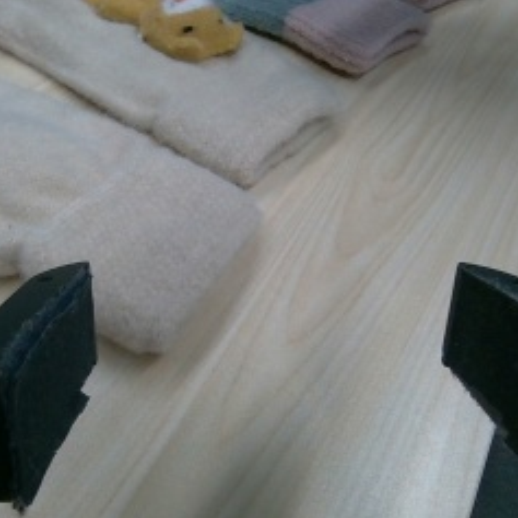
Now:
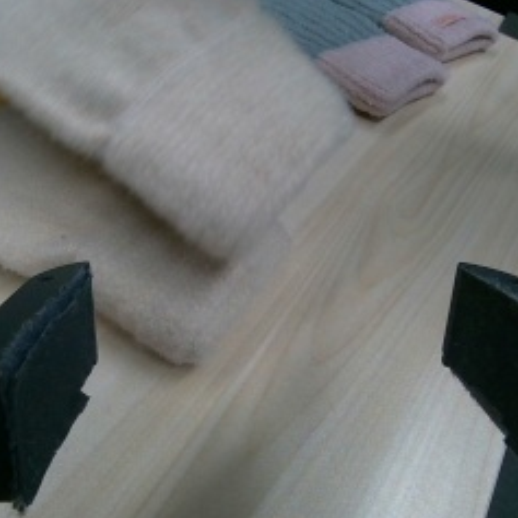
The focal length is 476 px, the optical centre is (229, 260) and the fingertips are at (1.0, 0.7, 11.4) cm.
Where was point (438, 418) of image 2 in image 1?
[424, 392]
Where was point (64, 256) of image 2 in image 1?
[9, 247]
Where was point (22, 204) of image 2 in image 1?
out of view
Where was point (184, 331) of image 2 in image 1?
[141, 318]
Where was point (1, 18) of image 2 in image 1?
out of view
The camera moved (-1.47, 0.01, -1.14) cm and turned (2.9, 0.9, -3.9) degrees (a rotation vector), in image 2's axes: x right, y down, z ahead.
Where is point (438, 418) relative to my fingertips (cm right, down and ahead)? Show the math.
Same point in image 1: (424, 392)
Lens distortion: small
Without the rotation = (424, 392) rotated by (-2.9, -0.9, 3.9) degrees = (408, 430)
Parallax in x = 408 - 438 = -30 px
Pixels from centre = 408 - 229 = 179 px
Depth = (focal length · move right - pixels from centre · move ahead) / parallax = (476 · (-1.47) - 179 · (-1.14)) / (-30) = (-699.72 - (-204.06)) / (-30) = -495.66 / (-30) = 16.5 cm
Right of the camera = (x - centre x) · depth / focal length = (438 - 229) · 16.5 / 476 = 7.2 cm
Down from the camera = (y - centre y) · depth / focal length = (418 - 260) · 16.5 / 476 = 5.5 cm
From the fingertips = (right, down, depth) - fingertips = (7.2, 5.5, 16.5) - (1.0, 0.7, 11.4) = (6.2, 4.8, 5.1) cm
If I closed now, would that point be between the fingertips? no
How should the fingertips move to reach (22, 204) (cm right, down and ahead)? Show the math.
Same point in image 1: out of view, so can't triangulate
Depth by eye ≈ 17.7 cm
Right of the camera = (x - centre x) · depth / focal length = (22 - 229) · 17.7 / 476 = -7.7 cm
Down from the camera = (y - centre y) · depth / focal length = (204 - 260) · 17.7 / 476 = -2.1 cm
From the fingertips = (right, down, depth) - fingertips = (-7.7, -2.1, 17.7) - (1.0, 0.7, 11.4) = (-8.7, -2.8, 6.3) cm
If I closed now, would that point be between the fingertips? no
